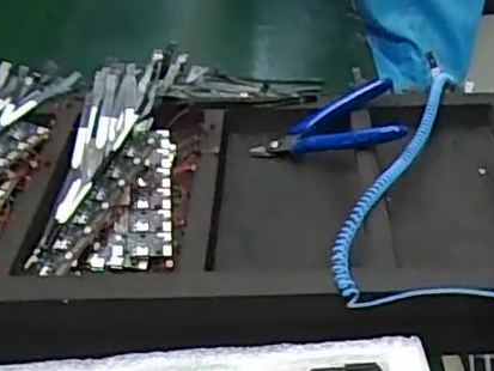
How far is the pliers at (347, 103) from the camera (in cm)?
54.1
